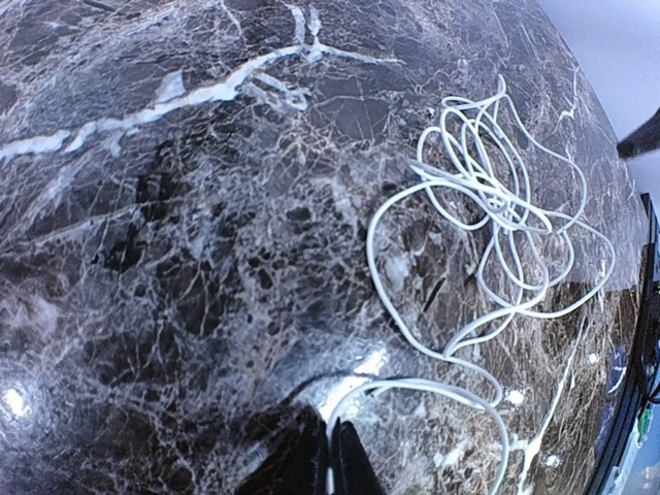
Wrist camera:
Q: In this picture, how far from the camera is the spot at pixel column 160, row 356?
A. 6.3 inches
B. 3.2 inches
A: B.
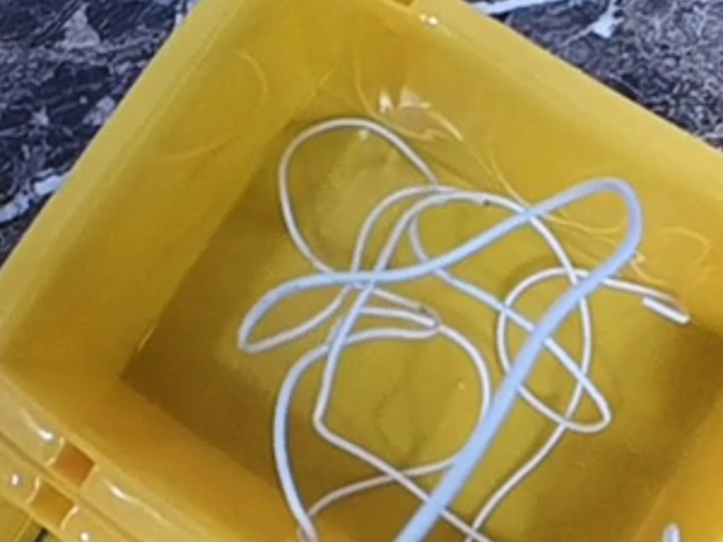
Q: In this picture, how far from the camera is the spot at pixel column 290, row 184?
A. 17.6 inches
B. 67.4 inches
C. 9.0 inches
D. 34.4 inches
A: C.
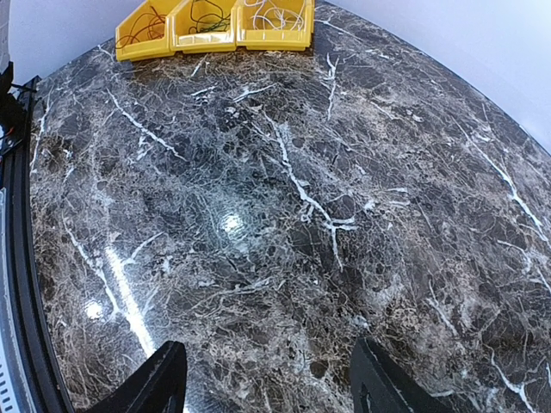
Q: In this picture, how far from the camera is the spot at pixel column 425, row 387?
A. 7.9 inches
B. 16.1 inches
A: A.
